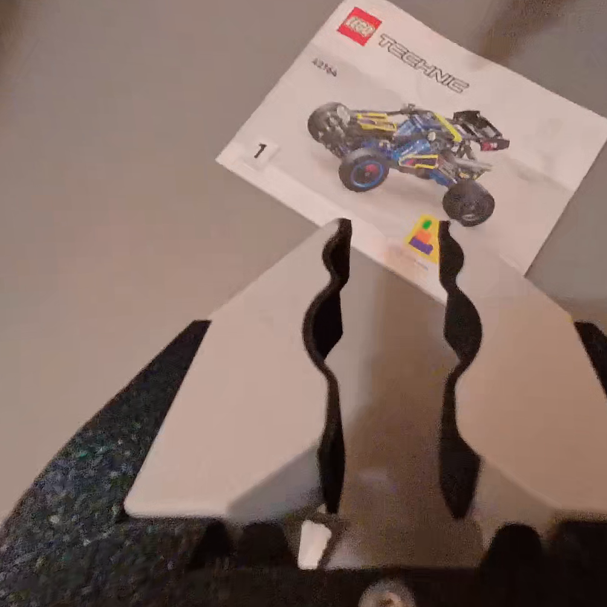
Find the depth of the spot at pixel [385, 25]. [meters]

0.213 meters.

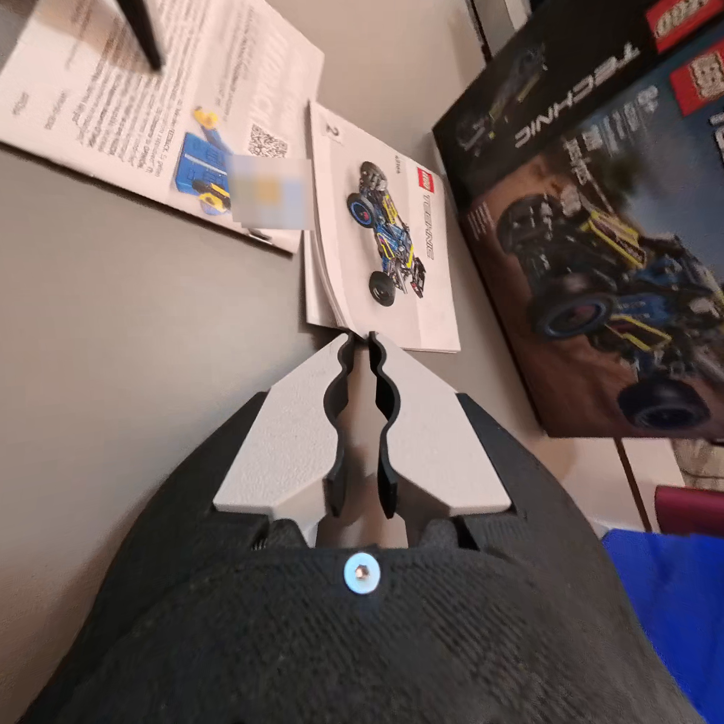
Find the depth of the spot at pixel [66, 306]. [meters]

0.099 meters.

